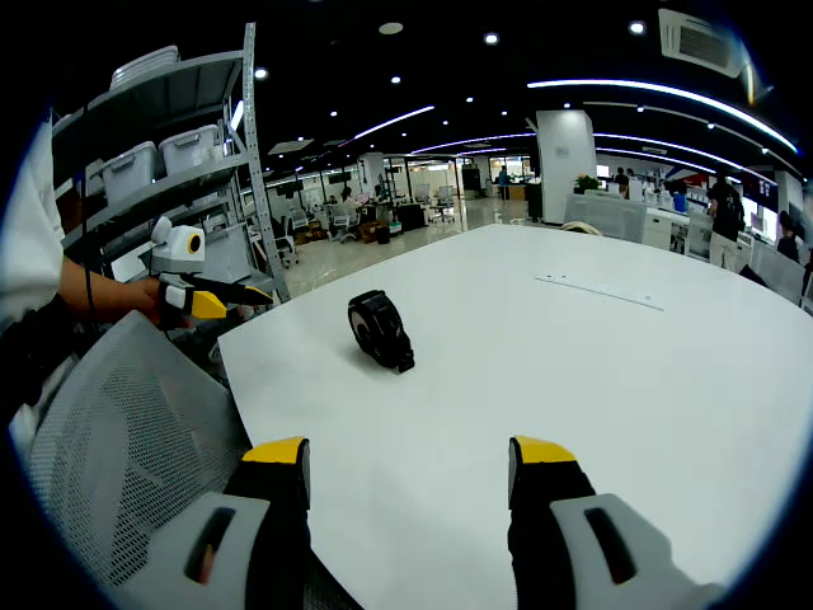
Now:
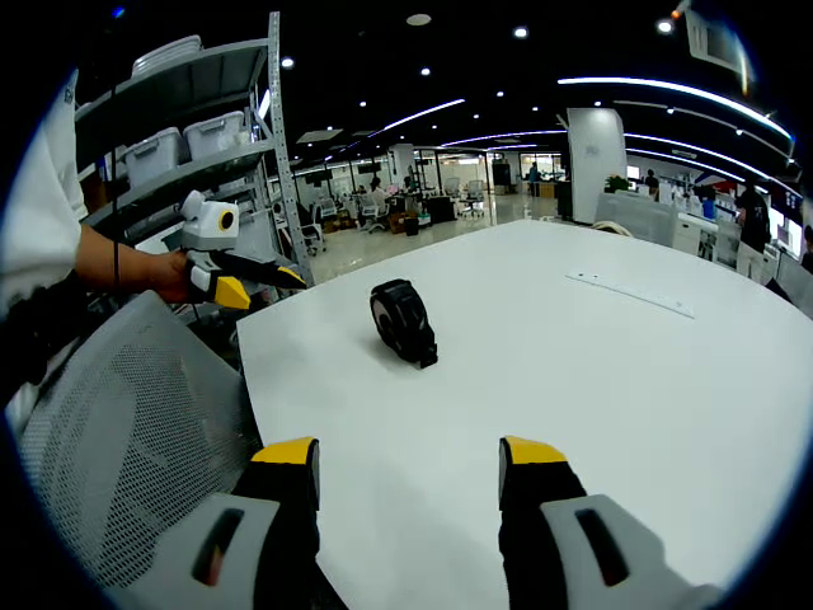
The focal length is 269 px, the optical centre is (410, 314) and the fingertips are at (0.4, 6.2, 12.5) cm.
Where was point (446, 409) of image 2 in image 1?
[427, 411]
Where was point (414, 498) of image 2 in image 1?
[405, 498]
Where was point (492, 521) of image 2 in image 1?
[500, 520]
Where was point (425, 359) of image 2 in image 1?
[403, 364]
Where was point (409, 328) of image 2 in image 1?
[386, 336]
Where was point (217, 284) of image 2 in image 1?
[193, 298]
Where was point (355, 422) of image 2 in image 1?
[341, 428]
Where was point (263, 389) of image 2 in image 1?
[249, 402]
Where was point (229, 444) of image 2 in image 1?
[221, 458]
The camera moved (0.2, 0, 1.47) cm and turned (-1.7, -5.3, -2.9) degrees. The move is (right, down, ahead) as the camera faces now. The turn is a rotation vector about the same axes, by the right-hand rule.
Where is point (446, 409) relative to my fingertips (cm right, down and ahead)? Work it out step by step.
Match in image 1: (427, 411)
Lens distortion: small
Without the rotation = (427, 411) rotated by (1.7, 5.3, 2.9) degrees = (447, 404)
Shift in y = 404 - 409 = -5 px, too small to triangulate
Depth ~ 24.6 cm
Right of the camera ~ 3.5 cm
Down from the camera ~ 9.2 cm
Offset = (right, down, depth) - fingertips = (3.5, 9.2, 24.6) - (0.4, 6.2, 12.5) = (3.1, 3.0, 12.1) cm
Would the fingertips close on that exact spot? no
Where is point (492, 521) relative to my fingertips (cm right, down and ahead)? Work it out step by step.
Match in image 1: (500, 520)
Lens distortion: too large to triangulate
Depth ~ 13.9 cm
Right of the camera ~ 5.7 cm
Down from the camera ~ 14.4 cm
Offset = (right, down, depth) - fingertips = (5.7, 14.4, 13.9) - (0.4, 6.2, 12.5) = (5.3, 8.2, 1.4) cm
Would the fingertips close on that exact spot? no
